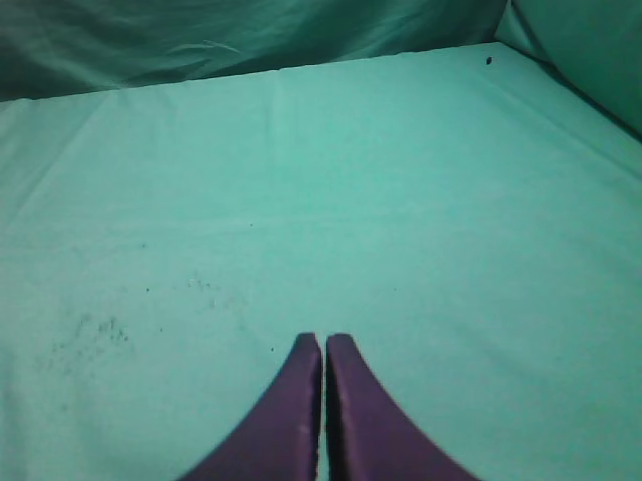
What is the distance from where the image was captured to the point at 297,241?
0.357 meters

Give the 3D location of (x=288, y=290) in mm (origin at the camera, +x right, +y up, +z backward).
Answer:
(-23, -44, -318)

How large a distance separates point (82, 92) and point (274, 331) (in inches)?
22.73

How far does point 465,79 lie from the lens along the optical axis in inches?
21.94

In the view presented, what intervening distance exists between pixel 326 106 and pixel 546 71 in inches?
9.69

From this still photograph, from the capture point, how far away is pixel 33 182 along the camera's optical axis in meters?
0.478

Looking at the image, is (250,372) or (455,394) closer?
(455,394)

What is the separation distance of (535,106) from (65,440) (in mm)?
468

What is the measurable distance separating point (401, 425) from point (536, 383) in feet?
0.659

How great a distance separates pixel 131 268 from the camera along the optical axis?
35.4cm

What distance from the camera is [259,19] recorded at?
25.38 inches

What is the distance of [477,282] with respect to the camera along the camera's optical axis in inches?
12.06

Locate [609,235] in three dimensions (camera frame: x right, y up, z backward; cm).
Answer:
(18.8, -0.9, -32.7)

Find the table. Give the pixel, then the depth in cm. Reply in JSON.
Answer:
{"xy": [301, 201], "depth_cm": 39.7}

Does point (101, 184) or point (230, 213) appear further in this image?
point (101, 184)

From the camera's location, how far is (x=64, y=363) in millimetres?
289

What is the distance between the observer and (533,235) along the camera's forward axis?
336mm

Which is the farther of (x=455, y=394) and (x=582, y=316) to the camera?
(x=582, y=316)
